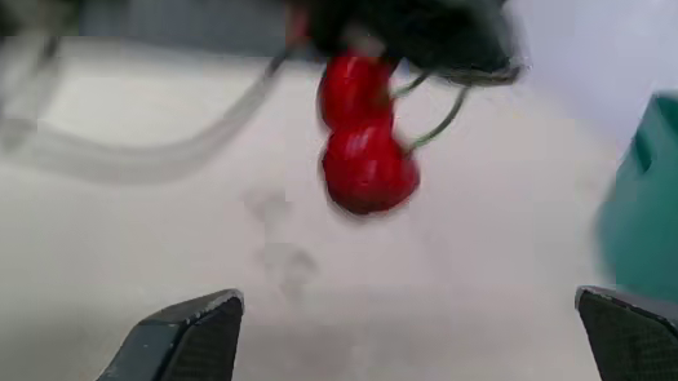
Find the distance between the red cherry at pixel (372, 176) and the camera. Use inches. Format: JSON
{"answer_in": 6.4}

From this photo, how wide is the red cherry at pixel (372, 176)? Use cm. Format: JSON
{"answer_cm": 2.9}

